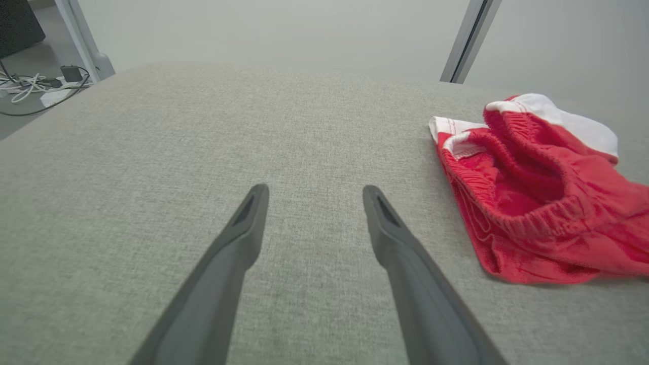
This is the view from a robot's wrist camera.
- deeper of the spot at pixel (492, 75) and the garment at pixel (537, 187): The spot at pixel (492, 75).
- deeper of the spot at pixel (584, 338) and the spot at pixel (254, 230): The spot at pixel (584, 338).
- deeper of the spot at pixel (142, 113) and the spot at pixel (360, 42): The spot at pixel (360, 42).
